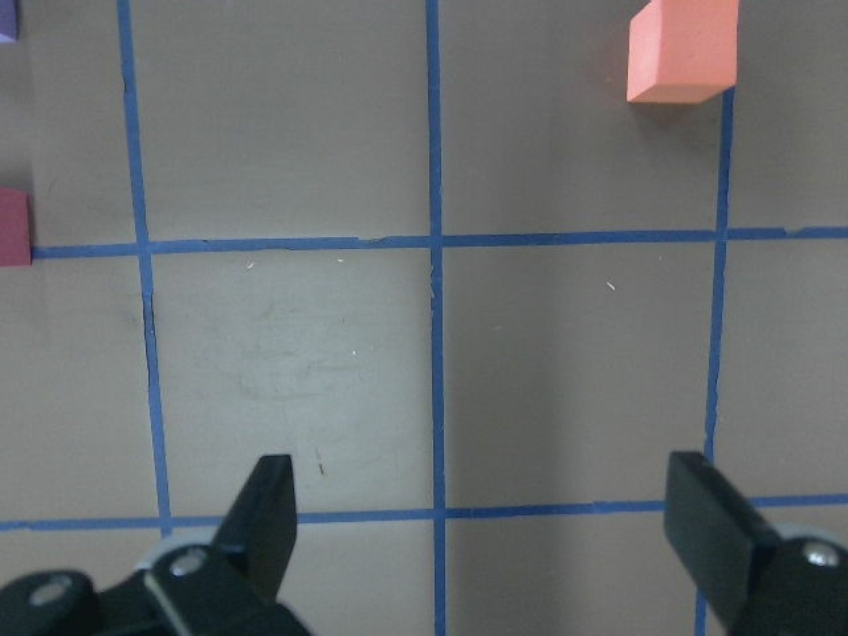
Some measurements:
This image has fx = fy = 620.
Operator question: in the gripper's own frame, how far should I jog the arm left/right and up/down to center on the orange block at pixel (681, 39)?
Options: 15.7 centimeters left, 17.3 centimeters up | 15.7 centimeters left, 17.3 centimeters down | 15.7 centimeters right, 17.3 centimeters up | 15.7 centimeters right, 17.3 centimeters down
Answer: 15.7 centimeters right, 17.3 centimeters up
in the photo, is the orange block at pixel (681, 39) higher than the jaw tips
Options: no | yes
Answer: yes
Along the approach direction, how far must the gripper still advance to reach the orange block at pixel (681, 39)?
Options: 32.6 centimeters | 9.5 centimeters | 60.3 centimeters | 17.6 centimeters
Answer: 32.6 centimeters
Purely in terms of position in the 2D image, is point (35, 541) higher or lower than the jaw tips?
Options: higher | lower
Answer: lower
